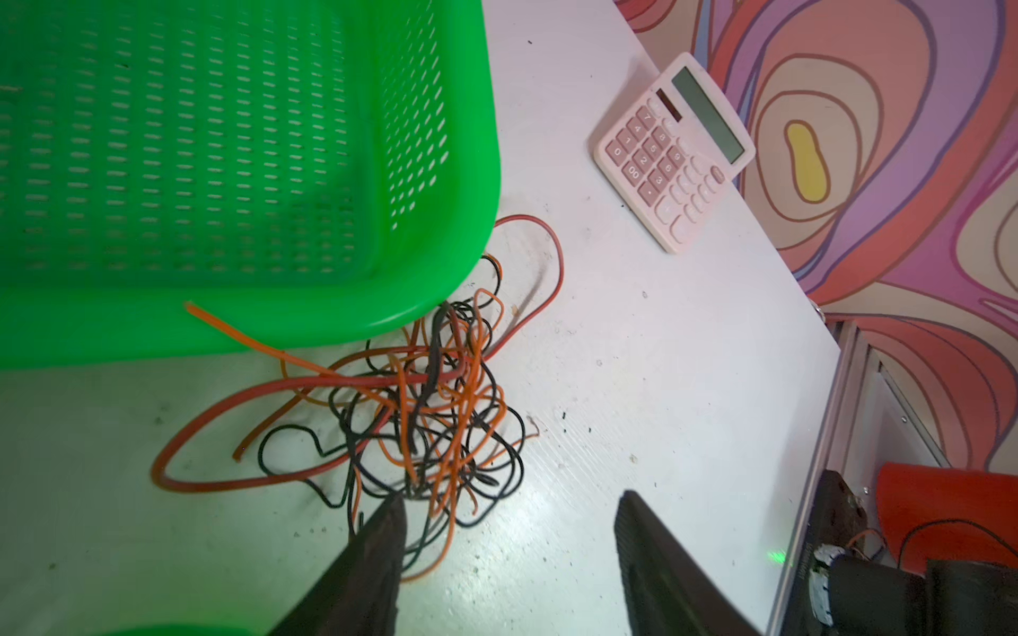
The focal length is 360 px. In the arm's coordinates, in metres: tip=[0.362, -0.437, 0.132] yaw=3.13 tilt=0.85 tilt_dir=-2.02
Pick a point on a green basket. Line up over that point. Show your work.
Green basket: at (249, 155)
Going straight down, the gripper lands at: (420, 473)
Gap right in the image ≈ -0.099 m
Gap up in the image ≈ 0.150 m
Image right, in the arm's axes = (cos(yaw), sin(yaw)) = (cos(3.13), sin(3.13)) = (-1.000, 0.012)
Image up, in the arm's axes = (-sin(yaw), cos(yaw)) = (-0.012, -1.000)
Move = gap right × image right + gap up × image up = -0.099 × (-1.000, 0.012) + 0.150 × (-0.012, -1.000) = (0.097, -0.151) m
New position = tip + move = (0.362, -0.437) + (0.097, -0.151) = (0.459, -0.588) m
Length of the move = √(0.097² + (-0.151)²) = 0.179 m
Already lined up (within 0.02 m)? 0.179 ≥ 0.02, so no
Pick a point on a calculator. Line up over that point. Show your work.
Calculator: at (669, 155)
Going straight down, the gripper lands at: (420, 473)
Gap right in the image ≈ 0.204 m
Gap up in the image ≈ 0.241 m
Image right, in the arm's axes = (cos(yaw), sin(yaw)) = (cos(3.13), sin(3.13)) = (-1.000, 0.012)
Image up, in the arm's axes = (-sin(yaw), cos(yaw)) = (-0.012, -1.000)
Move = gap right × image right + gap up × image up = 0.204 × (-1.000, 0.012) + 0.241 × (-0.012, -1.000) = (-0.207, -0.239) m
New position = tip + move = (0.362, -0.437) + (-0.207, -0.239) = (0.155, -0.676) m
Length of the move = √((-0.207)² + (-0.239)²) = 0.316 m
Already lined up (within 0.02 m)? 0.316 ≥ 0.02, so no
